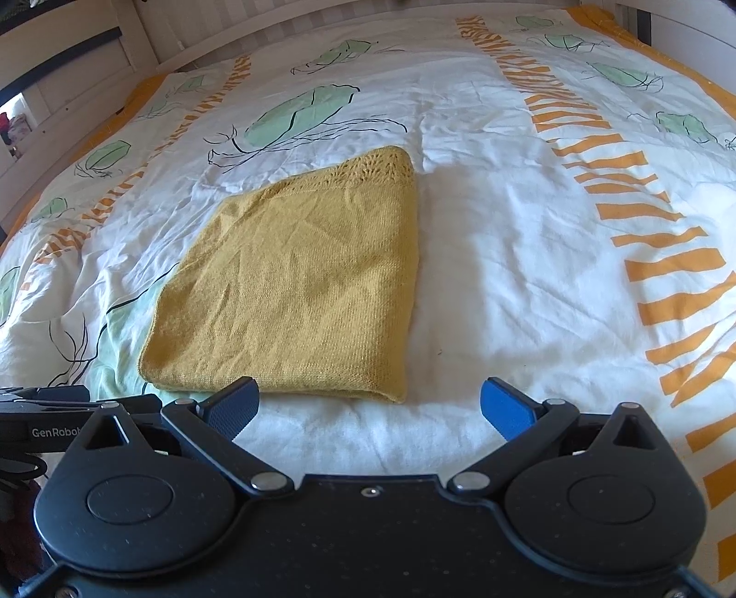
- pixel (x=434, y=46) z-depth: 0.677 metres
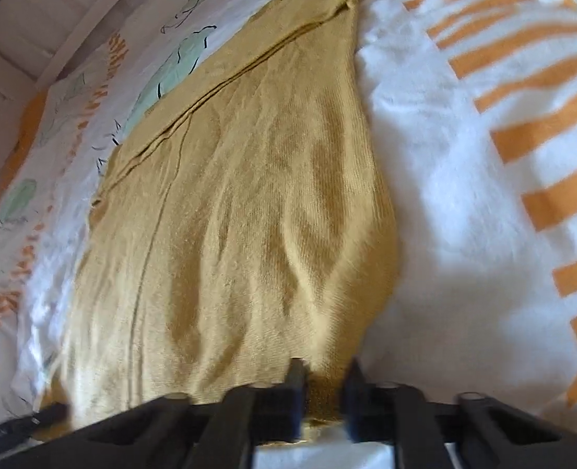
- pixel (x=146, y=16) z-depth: 1.076 metres
